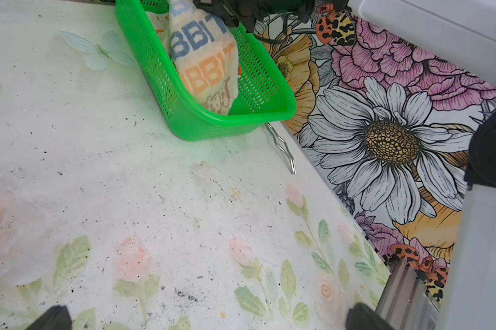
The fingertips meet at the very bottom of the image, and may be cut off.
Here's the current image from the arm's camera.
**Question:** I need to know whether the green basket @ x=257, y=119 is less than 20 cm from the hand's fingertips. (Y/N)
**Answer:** N

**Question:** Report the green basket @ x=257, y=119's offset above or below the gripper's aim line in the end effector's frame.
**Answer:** down 5.6 cm

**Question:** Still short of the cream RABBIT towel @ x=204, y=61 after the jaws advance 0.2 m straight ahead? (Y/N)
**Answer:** Y

